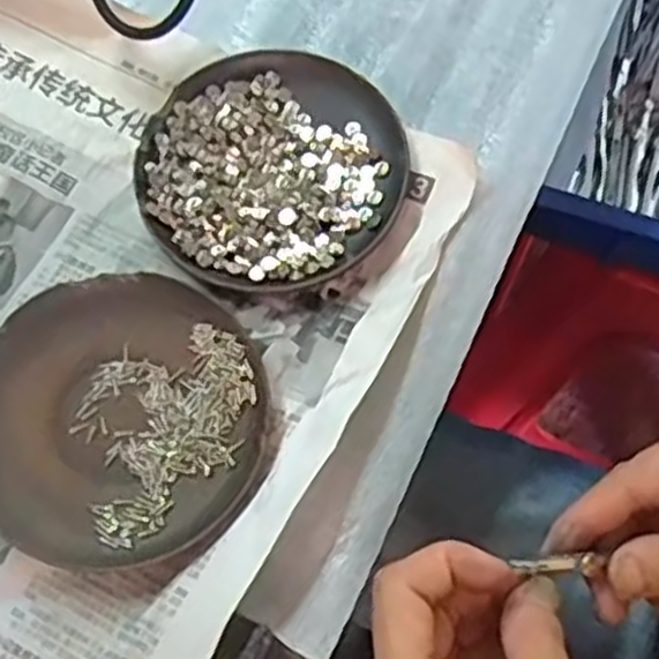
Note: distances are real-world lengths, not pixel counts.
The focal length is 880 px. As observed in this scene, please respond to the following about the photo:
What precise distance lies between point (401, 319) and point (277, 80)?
5.10 inches

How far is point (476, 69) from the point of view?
1.375ft

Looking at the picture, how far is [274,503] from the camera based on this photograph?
0.34 metres

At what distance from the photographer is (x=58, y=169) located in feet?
1.32

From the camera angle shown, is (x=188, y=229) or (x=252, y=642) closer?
(x=252, y=642)

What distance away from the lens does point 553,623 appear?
30.0cm

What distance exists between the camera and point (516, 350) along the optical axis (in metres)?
0.69

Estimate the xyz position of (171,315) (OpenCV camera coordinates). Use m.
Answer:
(-0.066, -0.006, 0.369)

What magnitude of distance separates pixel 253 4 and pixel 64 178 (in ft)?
0.42

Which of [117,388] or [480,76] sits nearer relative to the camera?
[117,388]

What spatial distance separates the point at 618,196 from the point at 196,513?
1.146 ft

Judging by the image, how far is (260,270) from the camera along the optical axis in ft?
1.22

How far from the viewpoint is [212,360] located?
14.23 inches

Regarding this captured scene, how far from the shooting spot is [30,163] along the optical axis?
15.79 inches

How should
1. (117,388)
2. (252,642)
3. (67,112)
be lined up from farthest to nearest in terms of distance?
(67,112), (117,388), (252,642)

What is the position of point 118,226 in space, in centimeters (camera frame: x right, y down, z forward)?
(-9.4, -4.6, 39.1)

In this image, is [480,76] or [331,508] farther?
[480,76]

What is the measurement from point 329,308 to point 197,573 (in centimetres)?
11.9

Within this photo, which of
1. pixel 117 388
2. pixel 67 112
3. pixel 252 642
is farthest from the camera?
pixel 67 112

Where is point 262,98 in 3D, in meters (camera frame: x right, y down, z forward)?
(-0.031, -0.106, 0.403)

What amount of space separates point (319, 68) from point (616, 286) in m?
0.28

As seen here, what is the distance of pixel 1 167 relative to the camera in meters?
0.40

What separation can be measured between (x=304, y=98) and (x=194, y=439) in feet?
0.53
